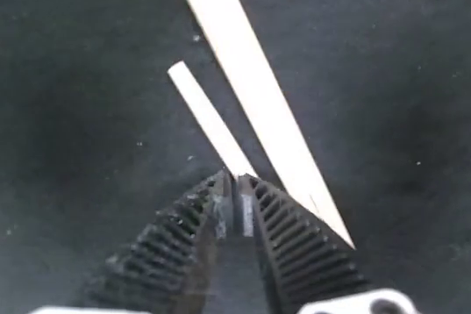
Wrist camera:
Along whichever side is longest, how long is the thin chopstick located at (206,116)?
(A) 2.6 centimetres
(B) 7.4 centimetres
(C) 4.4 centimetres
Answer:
(C)
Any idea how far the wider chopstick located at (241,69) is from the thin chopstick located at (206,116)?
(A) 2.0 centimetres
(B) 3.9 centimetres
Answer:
(A)
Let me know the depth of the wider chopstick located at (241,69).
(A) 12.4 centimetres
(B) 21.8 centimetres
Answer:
(A)
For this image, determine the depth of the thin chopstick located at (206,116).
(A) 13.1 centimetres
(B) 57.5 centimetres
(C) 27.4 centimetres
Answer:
(A)
